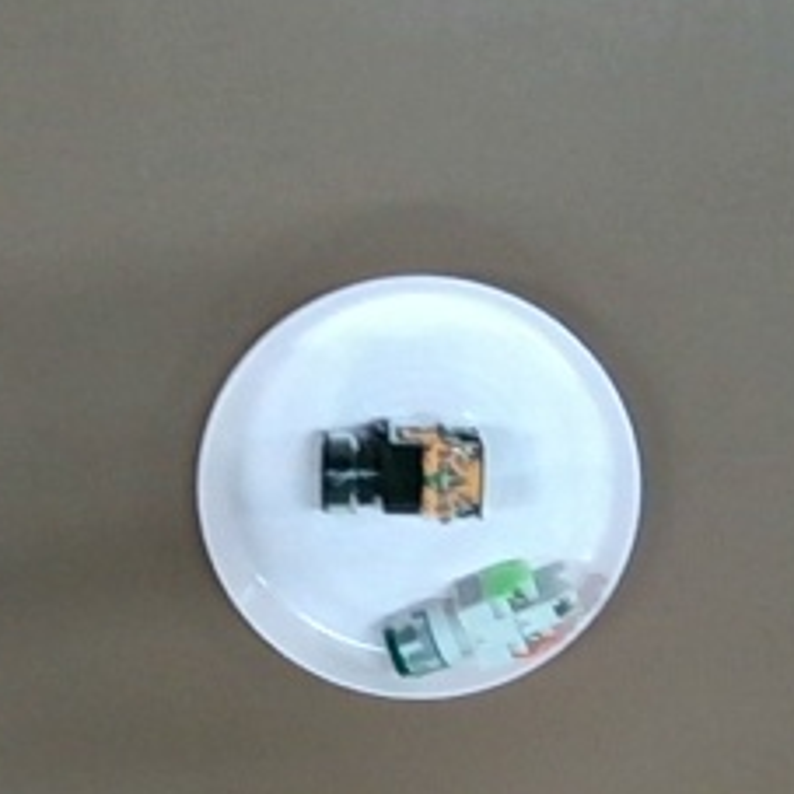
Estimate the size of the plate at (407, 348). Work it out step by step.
True size: about 18.5 cm
Edges: (197, 487), (638, 487)
Size in pixels = 638 - 197 = 441 px
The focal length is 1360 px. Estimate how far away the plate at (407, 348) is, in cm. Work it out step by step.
Depth = focal length * true size / size in pixels = 1360 * 18.5 / 441 = 57.1 cm
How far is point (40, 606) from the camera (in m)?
0.597
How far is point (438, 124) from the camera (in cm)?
53.9
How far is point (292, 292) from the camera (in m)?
0.558
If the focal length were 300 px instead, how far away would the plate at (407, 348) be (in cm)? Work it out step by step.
Depth = focal length * true size / size in pixels = 300 * 18.5 / 441 = 12.6 cm
